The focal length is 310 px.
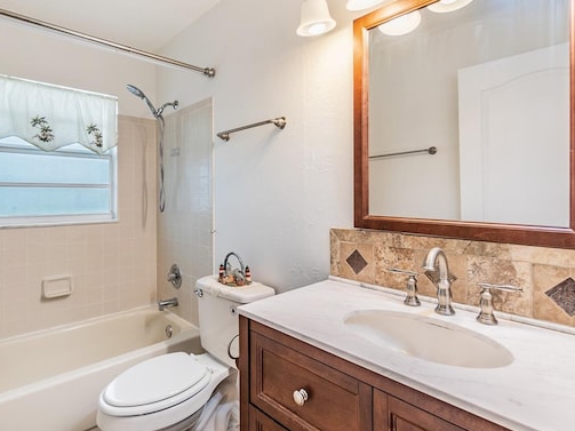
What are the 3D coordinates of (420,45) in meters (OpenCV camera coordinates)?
(0.44, -0.57, 1.07)

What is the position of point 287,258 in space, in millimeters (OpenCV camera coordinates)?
(-7, 199, 1465)

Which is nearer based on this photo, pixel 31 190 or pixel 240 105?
pixel 240 105

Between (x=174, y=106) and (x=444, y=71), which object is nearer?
(x=444, y=71)

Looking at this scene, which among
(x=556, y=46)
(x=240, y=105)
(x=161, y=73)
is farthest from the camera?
(x=161, y=73)

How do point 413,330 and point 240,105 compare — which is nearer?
point 413,330

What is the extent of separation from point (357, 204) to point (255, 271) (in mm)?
686

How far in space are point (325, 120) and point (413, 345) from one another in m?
0.86

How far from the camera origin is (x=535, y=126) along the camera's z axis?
0.86 m

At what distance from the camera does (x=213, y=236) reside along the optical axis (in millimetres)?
1883

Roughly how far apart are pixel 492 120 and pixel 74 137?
2351 mm

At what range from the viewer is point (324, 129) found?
1.29 metres

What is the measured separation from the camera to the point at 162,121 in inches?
90.7

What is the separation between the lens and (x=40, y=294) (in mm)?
1967

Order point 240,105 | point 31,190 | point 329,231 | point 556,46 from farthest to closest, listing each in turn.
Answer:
point 31,190 → point 240,105 → point 329,231 → point 556,46

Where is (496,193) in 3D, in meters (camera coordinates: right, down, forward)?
(0.58, -0.06, 0.93)

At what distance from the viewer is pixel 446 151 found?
104 centimetres

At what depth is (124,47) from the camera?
4.88ft

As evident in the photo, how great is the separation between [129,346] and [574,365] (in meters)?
2.43

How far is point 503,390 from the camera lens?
57cm

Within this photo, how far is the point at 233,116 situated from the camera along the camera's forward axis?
1702 millimetres

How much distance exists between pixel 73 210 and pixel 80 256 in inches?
13.1

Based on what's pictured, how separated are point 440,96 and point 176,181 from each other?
1771 mm
